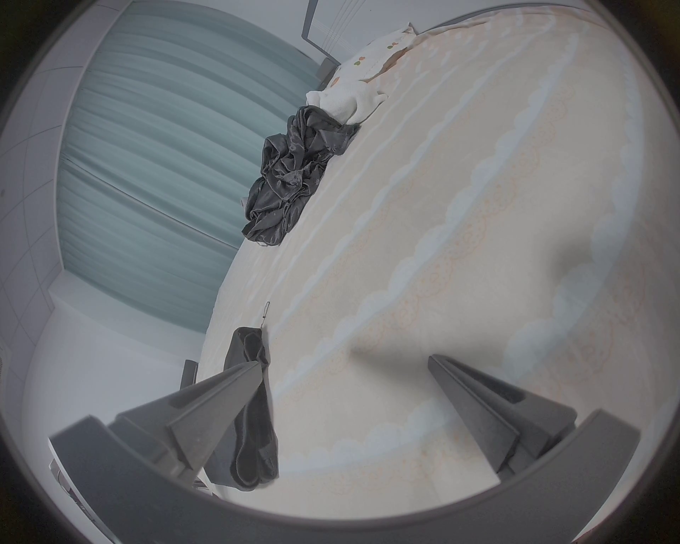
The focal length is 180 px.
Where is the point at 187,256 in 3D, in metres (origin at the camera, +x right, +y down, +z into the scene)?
(-1.563, -0.164, 1.540)

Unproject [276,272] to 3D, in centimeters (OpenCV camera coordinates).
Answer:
(-10.8, 0.0, 30.5)

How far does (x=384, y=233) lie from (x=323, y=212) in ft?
0.454

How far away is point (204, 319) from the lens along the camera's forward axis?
83.34 inches

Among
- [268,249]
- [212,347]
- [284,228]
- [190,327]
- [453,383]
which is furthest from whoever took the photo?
[190,327]

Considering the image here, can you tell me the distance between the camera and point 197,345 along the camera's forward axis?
2.092 m

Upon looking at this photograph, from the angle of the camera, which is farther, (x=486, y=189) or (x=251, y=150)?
(x=251, y=150)

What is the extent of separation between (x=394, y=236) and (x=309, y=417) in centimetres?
15.3

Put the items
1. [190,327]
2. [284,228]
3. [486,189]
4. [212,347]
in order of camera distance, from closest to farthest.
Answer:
[486,189]
[284,228]
[212,347]
[190,327]

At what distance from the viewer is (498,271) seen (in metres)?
0.067

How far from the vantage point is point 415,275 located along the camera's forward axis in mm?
103

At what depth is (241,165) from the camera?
123.1cm

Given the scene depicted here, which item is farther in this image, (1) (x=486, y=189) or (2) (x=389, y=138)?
(2) (x=389, y=138)

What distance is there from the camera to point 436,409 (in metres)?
0.065

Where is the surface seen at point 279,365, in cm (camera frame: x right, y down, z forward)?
(-6.7, 10.3, 18.5)

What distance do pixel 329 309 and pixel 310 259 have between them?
0.277 feet

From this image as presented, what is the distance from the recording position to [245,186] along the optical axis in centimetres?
134.7

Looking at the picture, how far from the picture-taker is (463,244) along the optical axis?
0.281 feet

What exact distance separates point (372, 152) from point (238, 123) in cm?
148.9

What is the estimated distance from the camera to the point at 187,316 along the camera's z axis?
78.43 inches

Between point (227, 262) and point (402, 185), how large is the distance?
6.567 feet

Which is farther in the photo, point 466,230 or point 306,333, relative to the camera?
point 306,333

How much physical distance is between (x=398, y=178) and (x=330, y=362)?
163 millimetres
